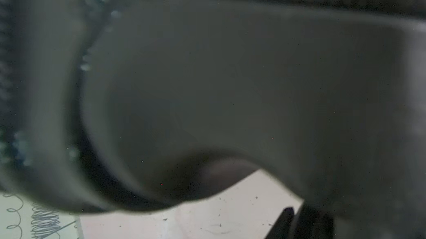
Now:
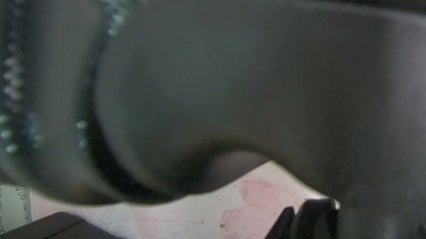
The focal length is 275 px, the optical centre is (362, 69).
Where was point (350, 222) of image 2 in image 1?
on the gripper
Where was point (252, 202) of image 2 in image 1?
out of view
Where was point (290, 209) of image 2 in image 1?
on the gripper
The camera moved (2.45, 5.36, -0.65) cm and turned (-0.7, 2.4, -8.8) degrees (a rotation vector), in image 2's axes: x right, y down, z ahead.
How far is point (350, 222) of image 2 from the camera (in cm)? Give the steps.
In image 1: it moves with the camera, so can't triangulate
Estimated depth ≈ 5.0 cm
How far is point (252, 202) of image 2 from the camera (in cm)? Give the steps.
In image 1: out of view, so can't triangulate
Estimated depth ≈ 29.3 cm
